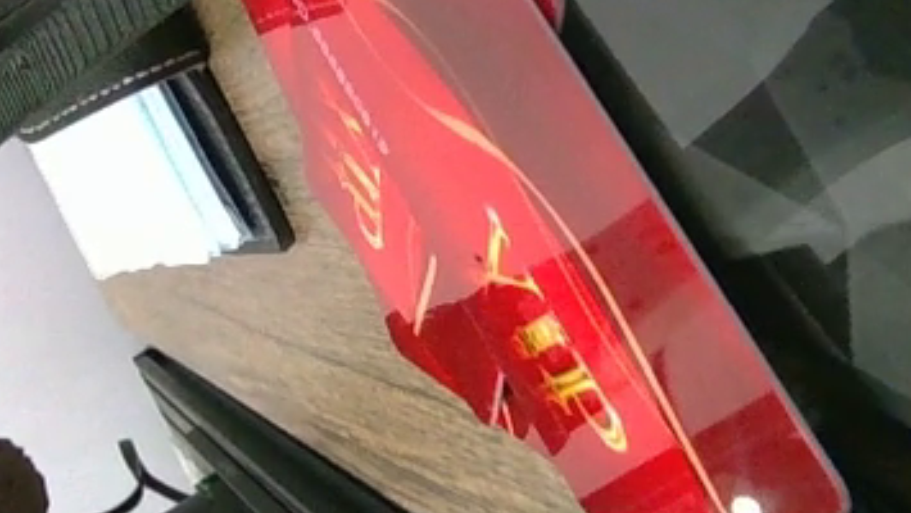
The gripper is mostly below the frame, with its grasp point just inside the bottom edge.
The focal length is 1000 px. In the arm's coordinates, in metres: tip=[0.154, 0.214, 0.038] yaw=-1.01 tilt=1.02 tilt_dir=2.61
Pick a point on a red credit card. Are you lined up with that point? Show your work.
Red credit card: pixel (540, 283)
Where the gripper would land if lowered straight down: (605, 364)
Error right in the picture ≈ -0.011 m
Error up in the picture ≈ 0.002 m
Picture right, in the arm's axes = (cos(yaw), sin(yaw)) = (cos(-1.01), sin(-1.01)) = (0.532, -0.847)
Picture up, in the arm's axes = (-sin(yaw), cos(yaw)) = (0.847, 0.532)
Move = error right × picture right + error up × picture up = -0.011 × (0.532, -0.847) + 0.002 × (0.847, 0.532) = (-0.004, 0.010) m
New position = tip + move = (0.154, 0.214) + (-0.004, 0.010) = (0.150, 0.224) m
Length of the move = √((-0.004)² + 0.010²) = 0.011 m
Lined up (within 0.02 m)? 0.011 < 0.02, so yes
